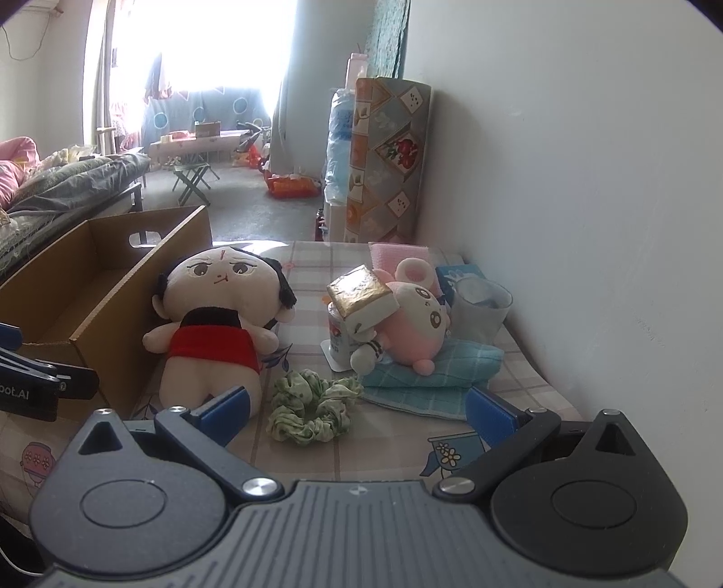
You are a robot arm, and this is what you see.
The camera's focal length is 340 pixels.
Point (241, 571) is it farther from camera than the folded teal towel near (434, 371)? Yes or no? no
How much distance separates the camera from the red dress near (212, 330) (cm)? 29.7 cm
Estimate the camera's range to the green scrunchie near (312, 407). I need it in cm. 29.6 cm
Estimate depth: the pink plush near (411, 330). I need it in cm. 33.7 cm
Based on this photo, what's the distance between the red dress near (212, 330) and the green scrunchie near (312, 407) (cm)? 11.8 cm
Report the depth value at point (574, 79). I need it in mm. 286 mm
